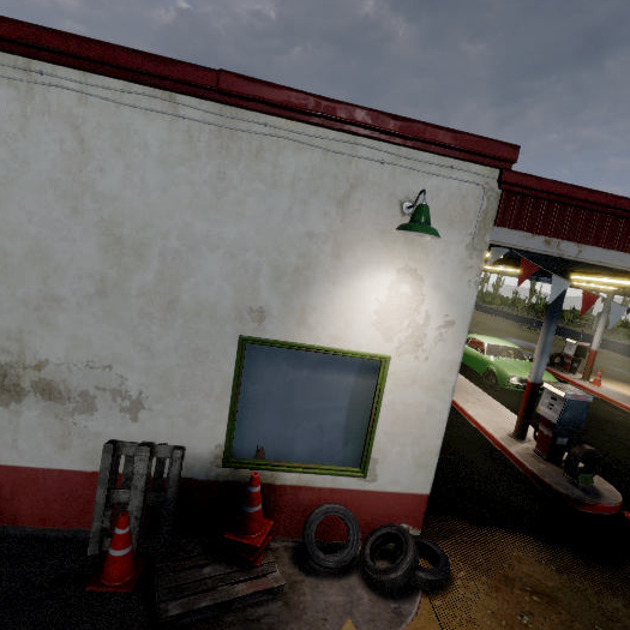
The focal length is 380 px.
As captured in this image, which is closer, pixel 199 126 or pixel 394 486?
pixel 199 126

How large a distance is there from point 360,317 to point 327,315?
385mm

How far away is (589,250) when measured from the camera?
440 centimetres

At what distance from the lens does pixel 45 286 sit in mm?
4029

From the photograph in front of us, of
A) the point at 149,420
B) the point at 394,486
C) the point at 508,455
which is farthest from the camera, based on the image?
the point at 508,455

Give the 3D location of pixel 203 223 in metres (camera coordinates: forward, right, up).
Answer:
(4.03, -1.12, 0.93)

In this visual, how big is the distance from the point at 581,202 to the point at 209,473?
209 inches

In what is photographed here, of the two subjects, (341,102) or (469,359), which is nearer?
(341,102)

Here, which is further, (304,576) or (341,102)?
(304,576)

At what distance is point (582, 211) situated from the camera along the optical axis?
4329 millimetres

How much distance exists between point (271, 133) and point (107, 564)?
4.58 meters

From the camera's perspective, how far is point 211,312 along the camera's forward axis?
4.19 metres

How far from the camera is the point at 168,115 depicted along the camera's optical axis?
3.84 m

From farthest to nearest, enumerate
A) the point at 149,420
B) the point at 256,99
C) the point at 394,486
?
the point at 394,486, the point at 149,420, the point at 256,99

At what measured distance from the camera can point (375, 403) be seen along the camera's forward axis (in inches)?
178

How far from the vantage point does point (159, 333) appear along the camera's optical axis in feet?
13.8

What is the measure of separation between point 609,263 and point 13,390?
683 centimetres

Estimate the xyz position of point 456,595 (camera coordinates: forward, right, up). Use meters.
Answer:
(4.27, 1.65, -3.26)

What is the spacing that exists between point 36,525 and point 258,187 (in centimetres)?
445

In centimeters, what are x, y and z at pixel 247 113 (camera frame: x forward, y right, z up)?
(388, -65, 198)

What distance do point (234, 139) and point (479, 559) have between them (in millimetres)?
5887

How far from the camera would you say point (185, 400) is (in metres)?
4.34

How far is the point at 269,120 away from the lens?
391 cm
